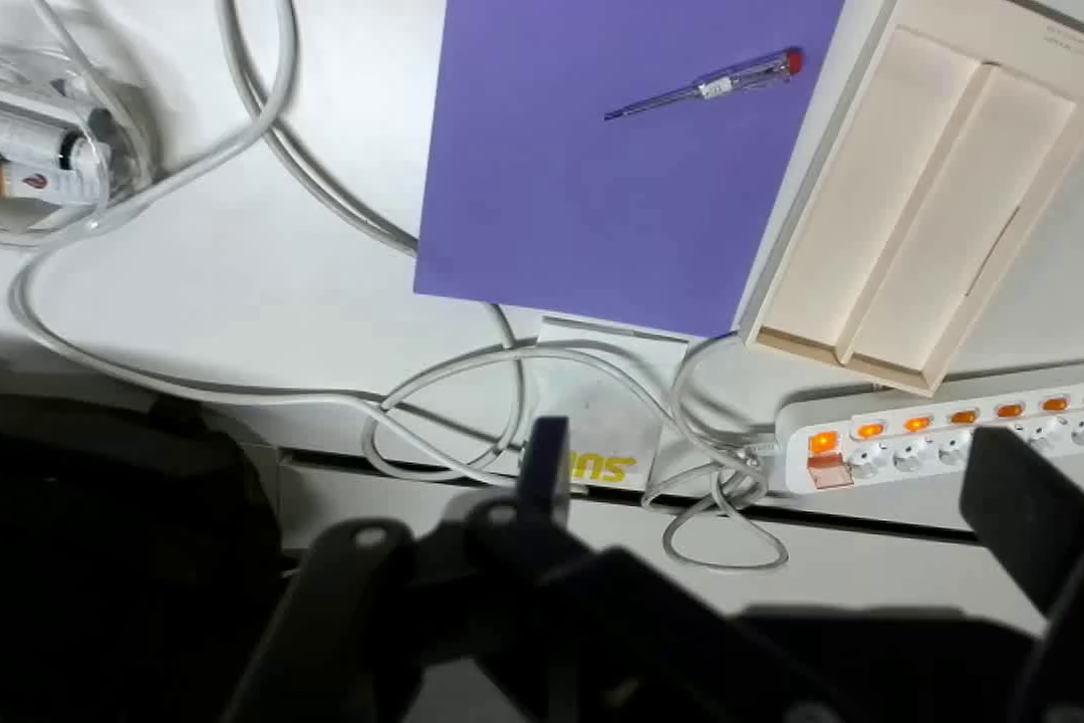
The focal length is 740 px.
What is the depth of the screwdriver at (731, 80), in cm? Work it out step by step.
Physical size ~ 14.2 cm
Edge pixels: (604, 118), (802, 60)
Size in pixels = sqrt((802 - 604)**2 + (118 - 60)**2) = 206 px
Distance = focal length * physical size / size in pixels = 740 * 14.2 / 206 = 51.0 cm
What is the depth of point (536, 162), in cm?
53.3
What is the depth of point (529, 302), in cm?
58.6
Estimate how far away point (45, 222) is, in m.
0.507
